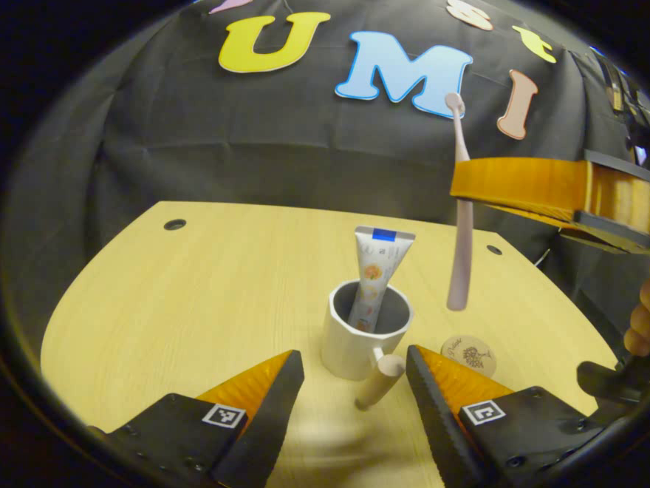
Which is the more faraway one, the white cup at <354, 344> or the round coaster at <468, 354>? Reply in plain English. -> Between the white cup at <354, 344> and the round coaster at <468, 354>, the more distant from the lens is the round coaster.
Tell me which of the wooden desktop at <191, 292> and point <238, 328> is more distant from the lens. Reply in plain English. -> Seen from the camera, of the wooden desktop at <191, 292> and point <238, 328> the further one is the wooden desktop at <191, 292>.
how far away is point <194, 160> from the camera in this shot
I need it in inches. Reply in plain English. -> Point <194, 160> sits 23.1 inches from the camera.
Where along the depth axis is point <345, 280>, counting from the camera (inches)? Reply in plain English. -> Looking through the camera, point <345, 280> is about 15.2 inches away.
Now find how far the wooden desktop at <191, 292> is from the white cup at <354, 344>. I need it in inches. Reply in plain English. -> The white cup at <354, 344> and the wooden desktop at <191, 292> sit about 10.1 inches from each other.
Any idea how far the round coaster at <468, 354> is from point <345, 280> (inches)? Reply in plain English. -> Point <345, 280> lies at a distance from the round coaster at <468, 354> of about 9.4 inches.
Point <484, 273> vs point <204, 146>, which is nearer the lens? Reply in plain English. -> Of the two, point <484, 273> and point <204, 146>, the one nearest the camera is point <484, 273>.
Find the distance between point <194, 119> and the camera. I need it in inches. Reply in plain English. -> The distance from the camera to point <194, 119> comes out to 20.2 inches.
